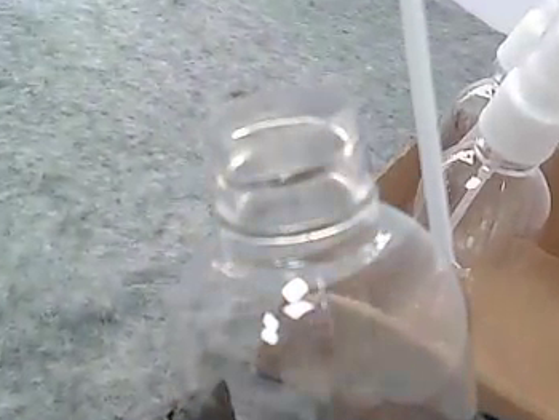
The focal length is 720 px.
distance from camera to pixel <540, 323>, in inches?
12.0 inches

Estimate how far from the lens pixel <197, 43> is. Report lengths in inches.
17.2 inches

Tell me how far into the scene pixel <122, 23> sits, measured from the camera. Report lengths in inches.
17.2 inches

